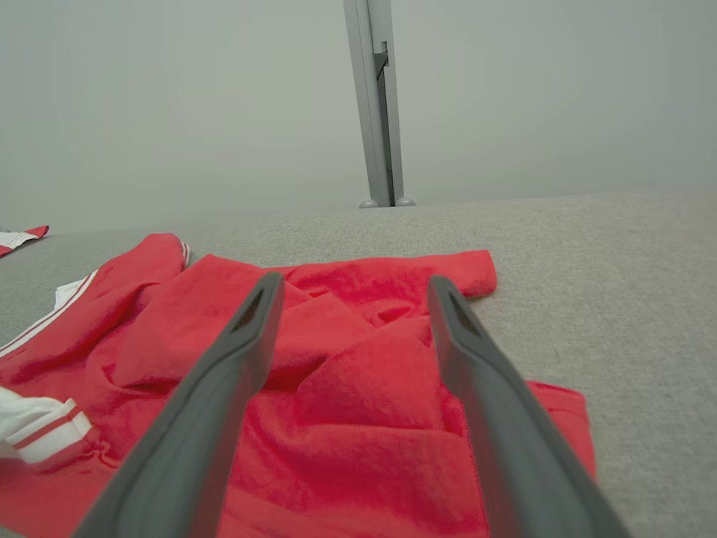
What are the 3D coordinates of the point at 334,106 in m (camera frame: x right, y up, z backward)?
(-0.040, 0.275, -0.613)

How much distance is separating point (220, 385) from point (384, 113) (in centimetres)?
63.0

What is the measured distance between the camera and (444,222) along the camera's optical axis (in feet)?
1.137

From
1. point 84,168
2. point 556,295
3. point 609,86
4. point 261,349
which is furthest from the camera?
point 84,168

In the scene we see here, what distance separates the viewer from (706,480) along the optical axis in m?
0.137

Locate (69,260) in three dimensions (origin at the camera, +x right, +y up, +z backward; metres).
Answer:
(-0.321, 0.010, -0.398)

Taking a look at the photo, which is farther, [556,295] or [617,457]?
[556,295]

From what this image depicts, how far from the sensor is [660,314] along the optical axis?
20.9cm

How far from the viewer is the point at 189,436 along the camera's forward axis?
61 mm

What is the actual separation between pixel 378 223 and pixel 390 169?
34.6 cm

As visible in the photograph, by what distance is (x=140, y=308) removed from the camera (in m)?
0.231

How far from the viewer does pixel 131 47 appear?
2.001 ft

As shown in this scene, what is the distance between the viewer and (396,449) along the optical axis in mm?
136

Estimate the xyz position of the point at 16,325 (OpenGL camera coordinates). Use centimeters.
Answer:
(-28.4, -4.7, -29.4)

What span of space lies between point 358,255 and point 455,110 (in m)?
0.408

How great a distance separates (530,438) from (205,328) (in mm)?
179

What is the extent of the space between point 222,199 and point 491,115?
534 mm

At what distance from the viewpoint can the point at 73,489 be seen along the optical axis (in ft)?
0.517

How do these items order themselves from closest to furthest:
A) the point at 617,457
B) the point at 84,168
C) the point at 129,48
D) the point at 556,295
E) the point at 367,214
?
the point at 617,457
the point at 556,295
the point at 367,214
the point at 129,48
the point at 84,168

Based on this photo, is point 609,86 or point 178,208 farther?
point 178,208

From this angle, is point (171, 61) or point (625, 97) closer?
point (625, 97)

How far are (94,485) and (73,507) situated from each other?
0.038 feet

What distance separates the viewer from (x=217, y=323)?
0.673 ft
